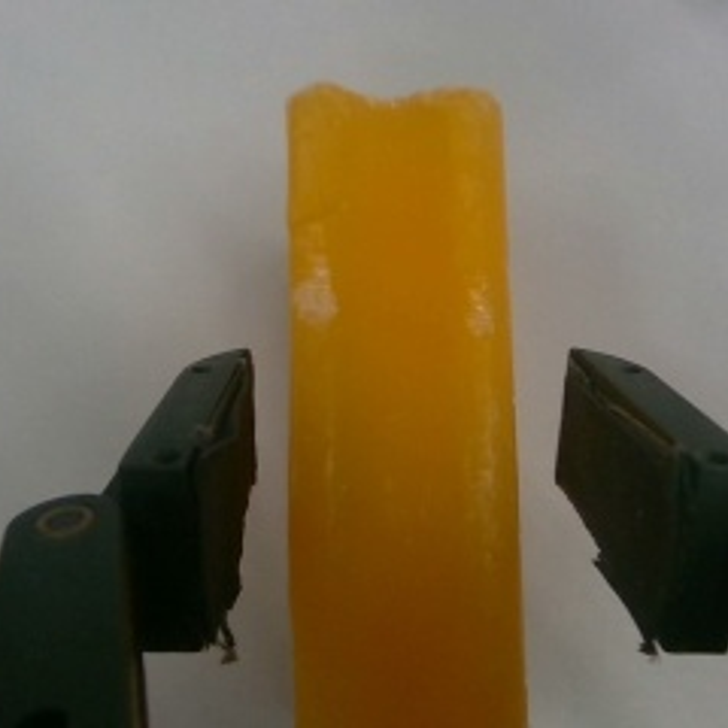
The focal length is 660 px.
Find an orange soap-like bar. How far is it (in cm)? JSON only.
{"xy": [401, 489], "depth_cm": 7.1}
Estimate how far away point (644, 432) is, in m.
0.078
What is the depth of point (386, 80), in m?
0.152
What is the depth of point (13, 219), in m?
0.150
